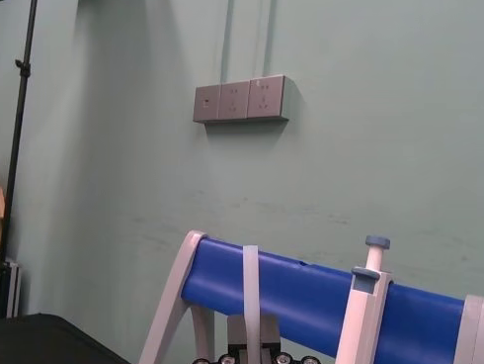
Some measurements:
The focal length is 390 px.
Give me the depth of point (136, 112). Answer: 119.1 cm
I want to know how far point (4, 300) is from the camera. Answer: 157.2 cm
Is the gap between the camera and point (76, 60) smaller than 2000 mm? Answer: yes
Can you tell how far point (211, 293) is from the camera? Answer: 39.5 cm
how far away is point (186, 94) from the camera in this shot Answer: 104.8 cm
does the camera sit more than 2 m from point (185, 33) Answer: no
